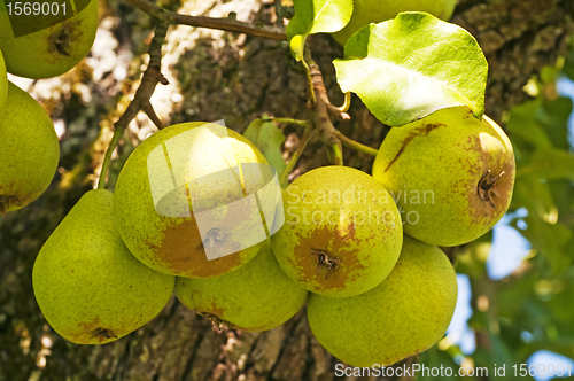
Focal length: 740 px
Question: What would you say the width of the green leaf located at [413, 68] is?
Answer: 4.6 centimetres

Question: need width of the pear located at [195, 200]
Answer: 6.8 centimetres

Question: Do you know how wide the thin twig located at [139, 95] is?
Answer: 0.7 centimetres

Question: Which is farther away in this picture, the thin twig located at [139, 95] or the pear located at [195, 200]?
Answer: the thin twig

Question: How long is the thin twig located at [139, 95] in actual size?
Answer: 8.4 centimetres

